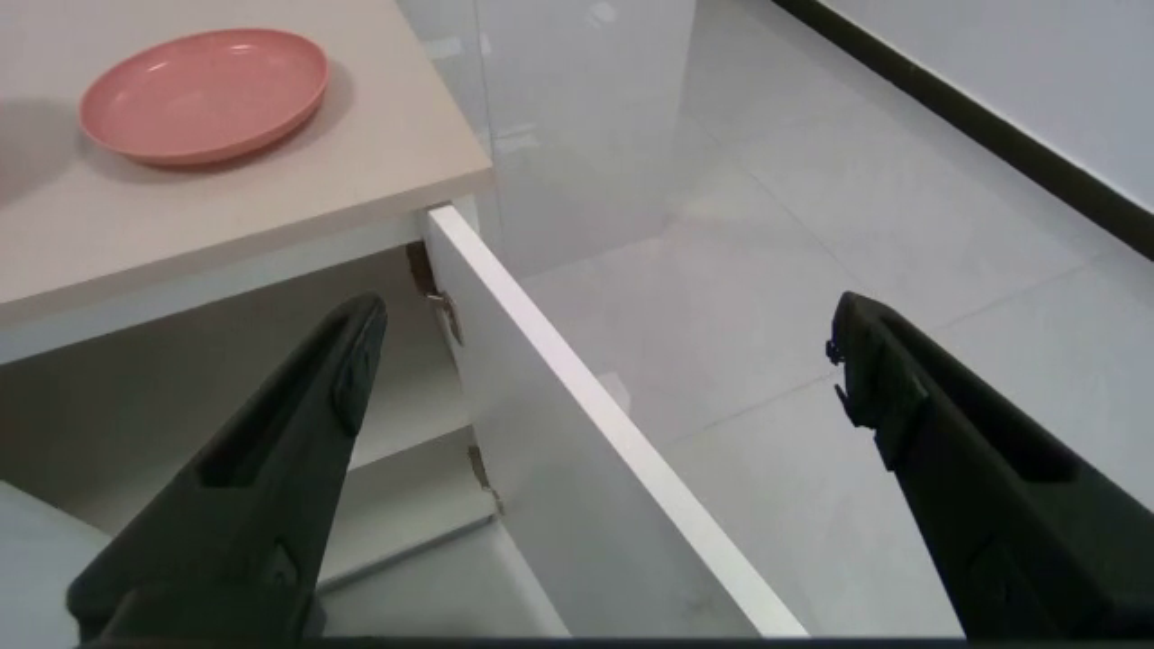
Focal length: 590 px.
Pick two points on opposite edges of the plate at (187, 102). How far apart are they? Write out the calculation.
True span ~ 16.3 cm
Edges: (82, 124), (328, 75)
Span in pixels = sqrt((328 - 82)**2 + (124 - 75)**2) = 251 px
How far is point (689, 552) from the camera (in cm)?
27.1
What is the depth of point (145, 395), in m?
0.676
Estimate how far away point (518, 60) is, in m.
0.930
